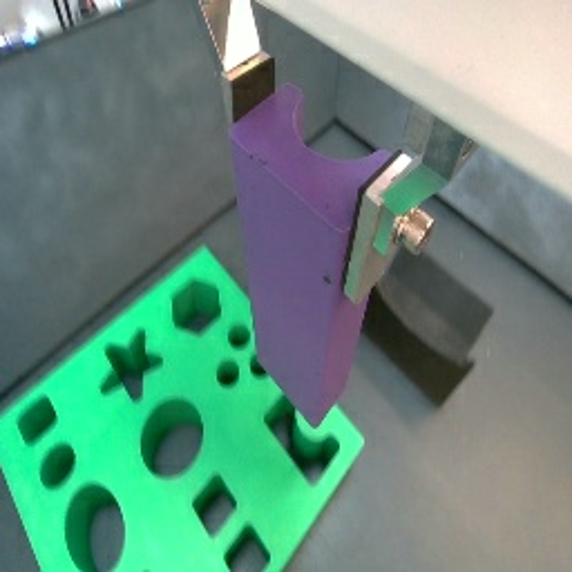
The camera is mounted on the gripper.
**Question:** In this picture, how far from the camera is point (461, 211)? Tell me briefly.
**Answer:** From the lens, point (461, 211) is about 502 mm away.

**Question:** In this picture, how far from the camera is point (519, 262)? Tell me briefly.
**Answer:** From the lens, point (519, 262) is about 477 mm away.

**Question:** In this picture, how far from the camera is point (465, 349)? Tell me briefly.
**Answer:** From the lens, point (465, 349) is about 403 mm away.

